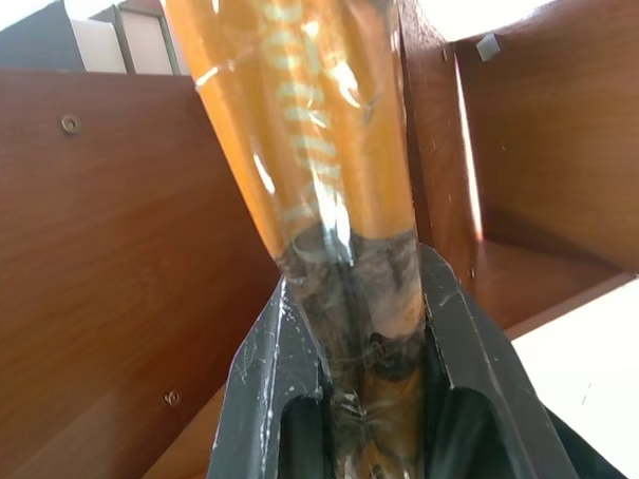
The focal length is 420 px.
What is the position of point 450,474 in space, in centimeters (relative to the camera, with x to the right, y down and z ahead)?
(2.0, 3.5, 6.2)

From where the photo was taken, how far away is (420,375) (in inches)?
2.51

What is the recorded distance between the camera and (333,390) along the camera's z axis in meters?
0.063

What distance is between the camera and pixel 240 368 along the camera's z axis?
2.56 inches

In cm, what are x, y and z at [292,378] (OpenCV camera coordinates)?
(-0.4, 2.0, 6.0)

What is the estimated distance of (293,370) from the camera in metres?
0.061

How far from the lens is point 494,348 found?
63 millimetres

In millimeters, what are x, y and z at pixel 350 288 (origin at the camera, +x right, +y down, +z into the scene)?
(4, 7, 59)

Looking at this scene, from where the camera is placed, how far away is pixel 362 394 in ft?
0.208

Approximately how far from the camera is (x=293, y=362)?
0.062m

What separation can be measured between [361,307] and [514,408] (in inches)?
0.99

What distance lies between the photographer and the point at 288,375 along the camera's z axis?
61 mm

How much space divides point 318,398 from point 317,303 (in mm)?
13

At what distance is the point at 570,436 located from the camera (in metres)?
0.059
